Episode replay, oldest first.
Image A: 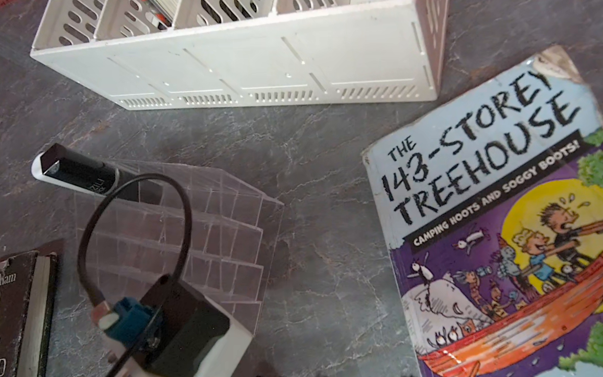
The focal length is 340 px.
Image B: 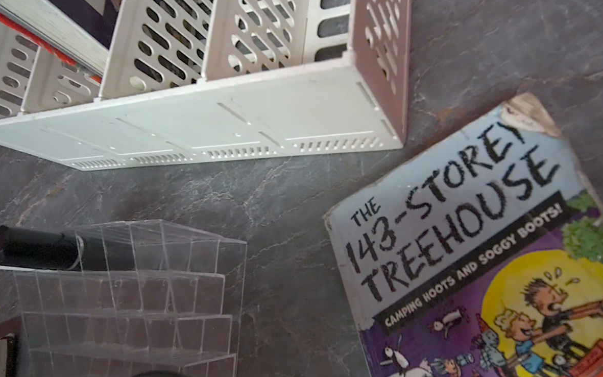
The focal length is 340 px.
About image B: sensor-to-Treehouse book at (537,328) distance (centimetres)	13.0
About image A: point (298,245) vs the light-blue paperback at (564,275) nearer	light-blue paperback at (564,275)
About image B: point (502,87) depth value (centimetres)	19.1
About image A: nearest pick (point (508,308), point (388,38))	point (508,308)
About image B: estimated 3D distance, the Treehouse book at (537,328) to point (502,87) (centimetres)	13.0
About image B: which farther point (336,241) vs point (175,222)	point (175,222)
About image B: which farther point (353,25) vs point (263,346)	point (263,346)
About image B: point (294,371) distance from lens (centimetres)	21.5
